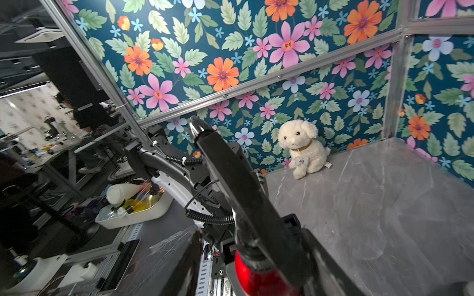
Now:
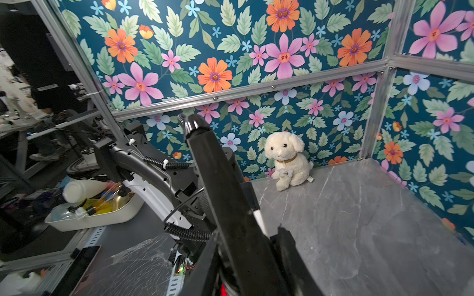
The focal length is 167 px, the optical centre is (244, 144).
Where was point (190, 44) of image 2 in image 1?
[196, 48]
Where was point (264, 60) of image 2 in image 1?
[268, 51]
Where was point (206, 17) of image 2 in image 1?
[208, 20]
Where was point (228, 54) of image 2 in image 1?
[232, 52]
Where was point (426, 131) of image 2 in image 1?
[454, 98]
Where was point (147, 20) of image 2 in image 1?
[157, 33]
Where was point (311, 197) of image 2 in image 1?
[330, 183]
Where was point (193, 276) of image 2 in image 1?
on the gripper
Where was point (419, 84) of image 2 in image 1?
[441, 48]
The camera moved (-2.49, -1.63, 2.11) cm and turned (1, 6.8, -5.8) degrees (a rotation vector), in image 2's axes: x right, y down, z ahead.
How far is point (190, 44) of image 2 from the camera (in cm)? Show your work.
In image 1: (196, 48)
Lens distortion: small, but non-square pixels can throw off triangulation
Estimated depth: about 52.6 cm
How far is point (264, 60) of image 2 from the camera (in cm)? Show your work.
In image 1: (268, 51)
Lens distortion: small, but non-square pixels can throw off triangulation
Estimated depth: about 56.6 cm
